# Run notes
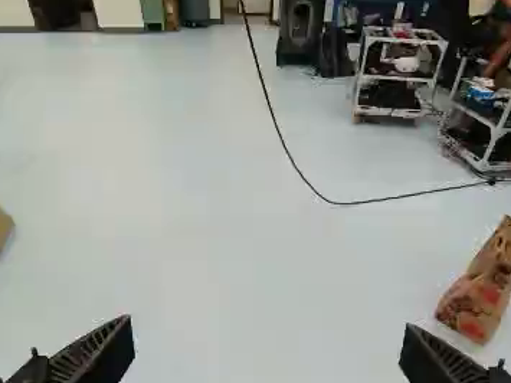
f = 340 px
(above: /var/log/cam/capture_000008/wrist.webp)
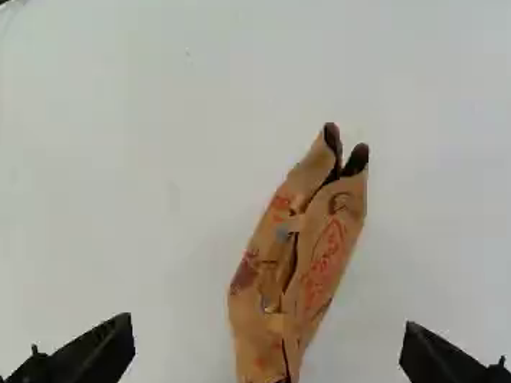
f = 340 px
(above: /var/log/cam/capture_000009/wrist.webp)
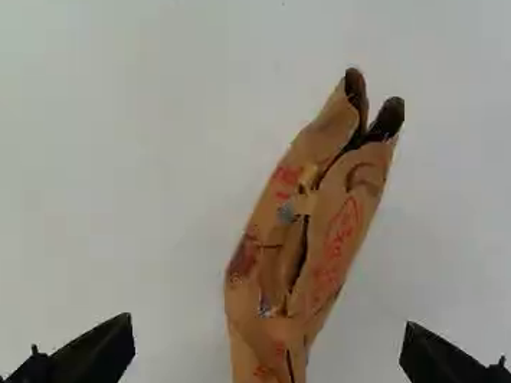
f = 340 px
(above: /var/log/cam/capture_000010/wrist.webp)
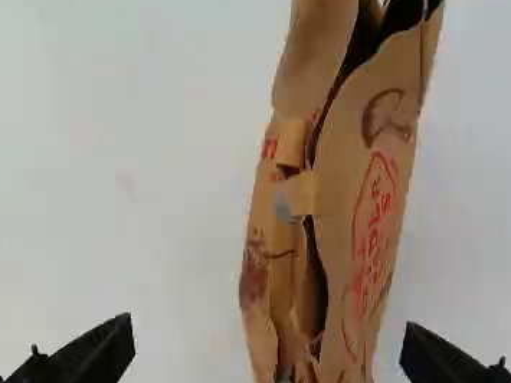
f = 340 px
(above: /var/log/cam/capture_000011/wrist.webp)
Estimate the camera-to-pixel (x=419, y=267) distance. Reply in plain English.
The camera sees pixel (x=419, y=267) at a depth of 47 centimetres.
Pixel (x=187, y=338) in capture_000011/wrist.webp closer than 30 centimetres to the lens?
Nope
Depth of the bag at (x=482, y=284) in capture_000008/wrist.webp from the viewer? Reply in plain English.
The range from the camera to the bag at (x=482, y=284) in capture_000008/wrist.webp is 102 centimetres.
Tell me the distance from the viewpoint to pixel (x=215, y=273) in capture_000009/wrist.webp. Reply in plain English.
The distance from the camera to pixel (x=215, y=273) in capture_000009/wrist.webp is 72 centimetres.
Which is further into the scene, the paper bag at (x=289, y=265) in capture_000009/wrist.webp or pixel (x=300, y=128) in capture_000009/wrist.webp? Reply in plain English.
Seen from the camera, of the paper bag at (x=289, y=265) in capture_000009/wrist.webp and pixel (x=300, y=128) in capture_000009/wrist.webp the further one is pixel (x=300, y=128) in capture_000009/wrist.webp.
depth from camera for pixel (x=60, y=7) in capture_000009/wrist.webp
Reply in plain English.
Pixel (x=60, y=7) in capture_000009/wrist.webp lies at roughly 81 centimetres from the camera.
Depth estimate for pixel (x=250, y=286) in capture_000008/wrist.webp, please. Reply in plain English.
The range from the camera to pixel (x=250, y=286) in capture_000008/wrist.webp is 138 centimetres.
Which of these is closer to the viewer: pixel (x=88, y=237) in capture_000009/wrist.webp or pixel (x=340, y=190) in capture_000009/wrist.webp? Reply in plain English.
Of pixel (x=340, y=190) in capture_000009/wrist.webp and pixel (x=88, y=237) in capture_000009/wrist.webp, the one nearer the lens is pixel (x=340, y=190) in capture_000009/wrist.webp.
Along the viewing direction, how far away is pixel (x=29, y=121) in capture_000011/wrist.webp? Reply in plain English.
The distance between the lens and pixel (x=29, y=121) in capture_000011/wrist.webp is 53 centimetres.
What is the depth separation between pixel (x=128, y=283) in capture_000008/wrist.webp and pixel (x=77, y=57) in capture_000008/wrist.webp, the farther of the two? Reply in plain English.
The front-to-back separation from pixel (x=128, y=283) in capture_000008/wrist.webp back to pixel (x=77, y=57) in capture_000008/wrist.webp is 342 centimetres.
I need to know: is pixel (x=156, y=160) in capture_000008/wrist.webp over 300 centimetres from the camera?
Nope
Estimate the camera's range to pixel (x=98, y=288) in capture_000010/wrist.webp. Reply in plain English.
The depth of pixel (x=98, y=288) in capture_000010/wrist.webp is 64 centimetres.
